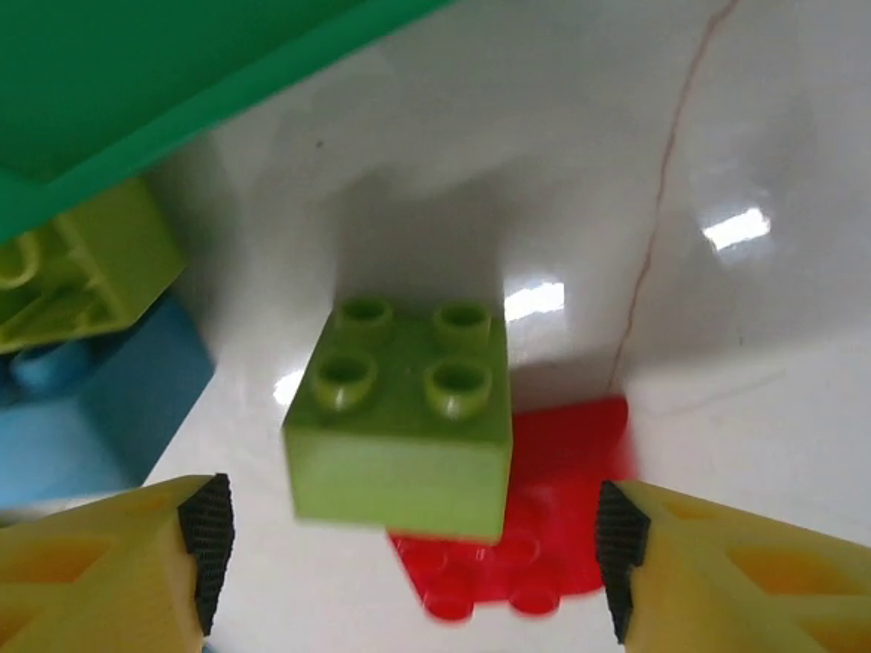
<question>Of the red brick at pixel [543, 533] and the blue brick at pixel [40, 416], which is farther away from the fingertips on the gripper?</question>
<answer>blue brick</answer>
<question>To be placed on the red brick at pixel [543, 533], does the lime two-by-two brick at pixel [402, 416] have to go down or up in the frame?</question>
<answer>down</answer>
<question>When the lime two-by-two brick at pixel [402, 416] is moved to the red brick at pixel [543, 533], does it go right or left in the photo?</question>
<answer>right</answer>
